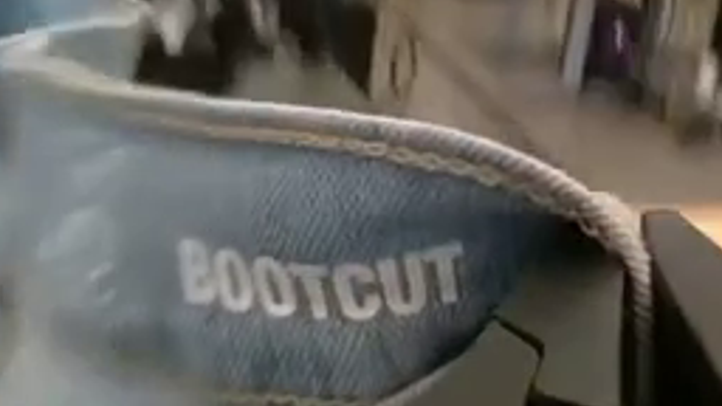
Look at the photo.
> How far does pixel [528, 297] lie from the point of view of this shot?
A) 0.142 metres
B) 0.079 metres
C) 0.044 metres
B)
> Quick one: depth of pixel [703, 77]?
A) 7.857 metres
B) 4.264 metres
B)
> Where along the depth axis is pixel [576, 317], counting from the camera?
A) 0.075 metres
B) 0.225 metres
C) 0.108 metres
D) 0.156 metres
A)
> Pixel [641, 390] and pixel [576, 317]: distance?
0.017 metres
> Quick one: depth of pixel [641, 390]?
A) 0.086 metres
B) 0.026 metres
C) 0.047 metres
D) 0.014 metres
A)
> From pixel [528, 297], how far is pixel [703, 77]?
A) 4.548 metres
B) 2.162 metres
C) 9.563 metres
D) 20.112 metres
A)
